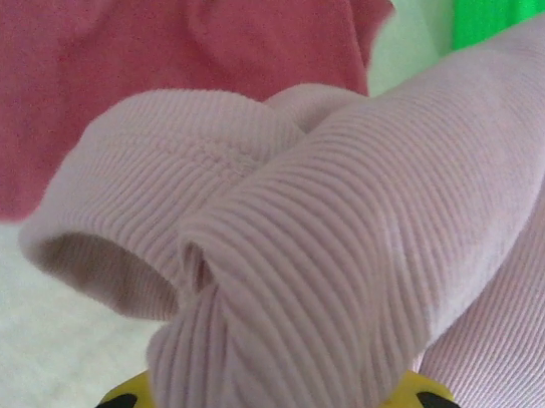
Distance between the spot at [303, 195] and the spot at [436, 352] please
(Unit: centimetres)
7.6 cm

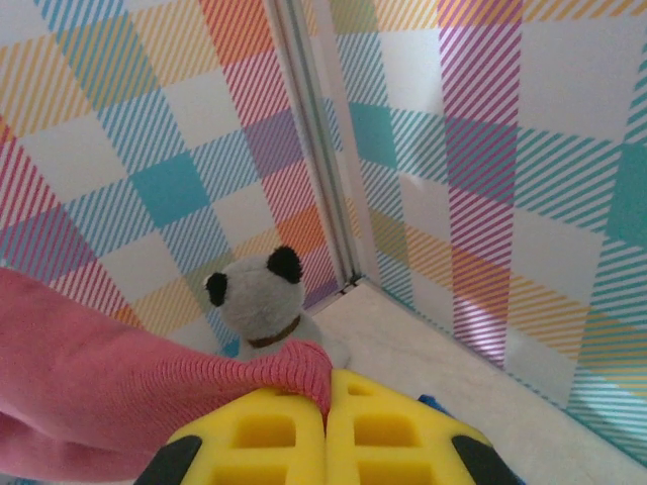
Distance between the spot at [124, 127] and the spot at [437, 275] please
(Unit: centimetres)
47.3 cm

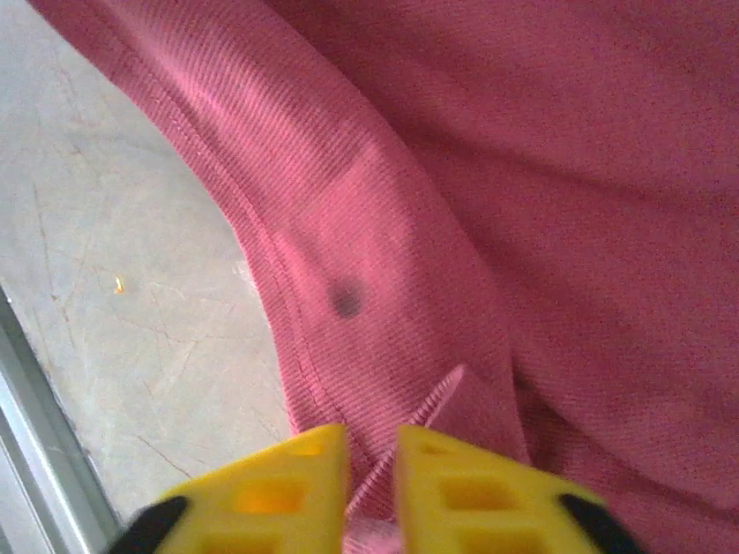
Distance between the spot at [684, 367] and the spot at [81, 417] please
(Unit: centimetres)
23.6 cm

